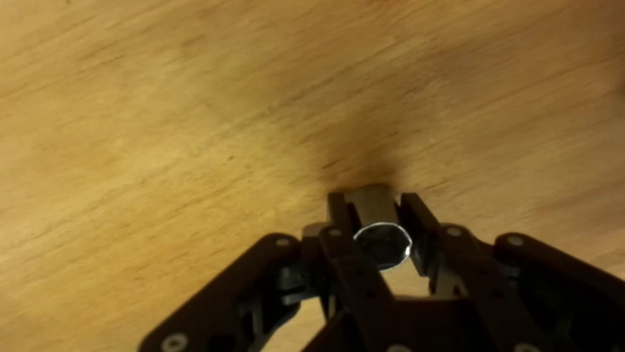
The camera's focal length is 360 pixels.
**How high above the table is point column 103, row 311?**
0.0 cm

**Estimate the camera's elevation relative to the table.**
15.0 cm

